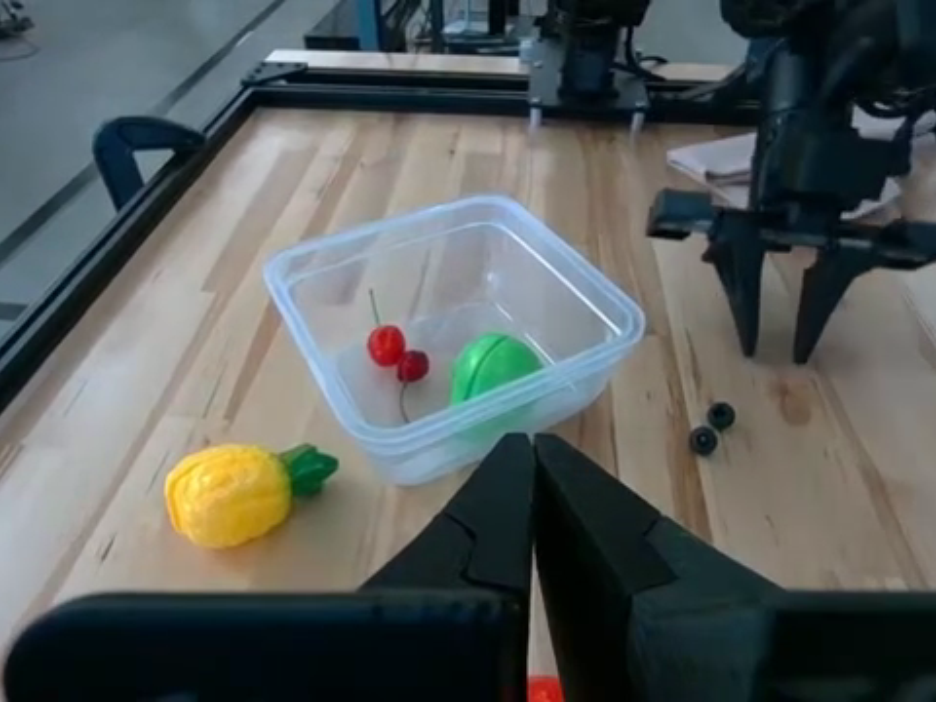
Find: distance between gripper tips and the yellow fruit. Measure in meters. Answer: 0.223 m
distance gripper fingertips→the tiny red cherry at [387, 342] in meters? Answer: 0.291 m
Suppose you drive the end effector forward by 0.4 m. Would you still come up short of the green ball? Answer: no
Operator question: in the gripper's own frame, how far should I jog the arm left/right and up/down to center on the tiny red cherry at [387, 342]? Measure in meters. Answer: 0.071 m left, then 0.069 m down
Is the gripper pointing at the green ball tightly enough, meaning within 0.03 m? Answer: no
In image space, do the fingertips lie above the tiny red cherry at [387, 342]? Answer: no
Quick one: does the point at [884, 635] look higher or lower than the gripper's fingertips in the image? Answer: lower
